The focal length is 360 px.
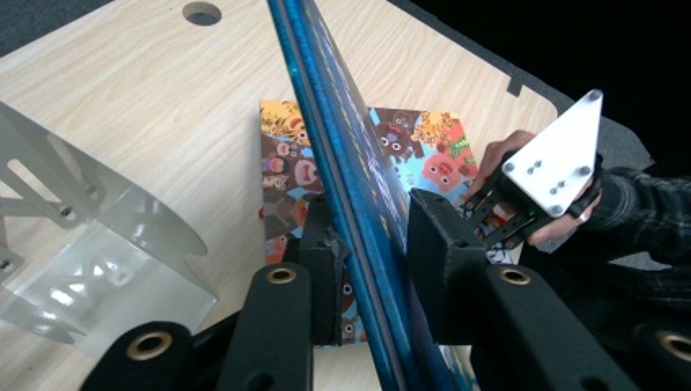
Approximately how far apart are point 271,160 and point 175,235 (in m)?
0.162

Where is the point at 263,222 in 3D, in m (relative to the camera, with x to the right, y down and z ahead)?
(-0.084, 0.027, 0.363)

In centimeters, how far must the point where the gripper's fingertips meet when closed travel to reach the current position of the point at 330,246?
3.8

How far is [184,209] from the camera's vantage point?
1.141 ft

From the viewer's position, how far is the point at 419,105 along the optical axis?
50.2cm

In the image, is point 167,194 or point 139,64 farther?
point 139,64

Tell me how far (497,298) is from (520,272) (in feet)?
0.036

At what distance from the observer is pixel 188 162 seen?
37.2 centimetres

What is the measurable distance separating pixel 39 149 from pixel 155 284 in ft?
0.483

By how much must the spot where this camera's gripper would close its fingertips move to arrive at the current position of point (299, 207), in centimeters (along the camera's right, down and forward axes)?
(-5.5, 0.4, 23.1)

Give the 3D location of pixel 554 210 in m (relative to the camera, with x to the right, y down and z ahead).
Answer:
(0.151, 0.011, 0.254)

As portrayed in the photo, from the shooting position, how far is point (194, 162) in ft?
1.229

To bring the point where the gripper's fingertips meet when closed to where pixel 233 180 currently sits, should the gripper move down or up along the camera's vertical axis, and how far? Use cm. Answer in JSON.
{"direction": "up", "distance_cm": 2.4}

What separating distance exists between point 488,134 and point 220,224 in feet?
1.257

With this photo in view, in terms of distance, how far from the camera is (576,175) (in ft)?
0.814

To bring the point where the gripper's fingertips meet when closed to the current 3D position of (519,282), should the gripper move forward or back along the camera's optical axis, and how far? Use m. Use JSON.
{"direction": "back", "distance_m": 0.046}

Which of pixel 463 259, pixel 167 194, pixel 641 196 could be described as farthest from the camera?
pixel 641 196

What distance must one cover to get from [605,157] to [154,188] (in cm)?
184.0

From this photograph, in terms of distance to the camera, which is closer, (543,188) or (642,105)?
(543,188)

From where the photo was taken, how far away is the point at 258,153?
39.8cm

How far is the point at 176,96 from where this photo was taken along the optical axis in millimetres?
406

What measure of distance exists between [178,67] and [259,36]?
120mm

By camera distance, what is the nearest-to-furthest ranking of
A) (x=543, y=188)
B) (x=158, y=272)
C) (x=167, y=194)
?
(x=543, y=188)
(x=158, y=272)
(x=167, y=194)

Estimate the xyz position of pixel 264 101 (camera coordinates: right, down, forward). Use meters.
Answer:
(-0.091, -0.106, 0.399)

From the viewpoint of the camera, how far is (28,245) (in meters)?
0.298

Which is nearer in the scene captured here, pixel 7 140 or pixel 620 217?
pixel 7 140

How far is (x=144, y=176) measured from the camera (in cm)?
35.3
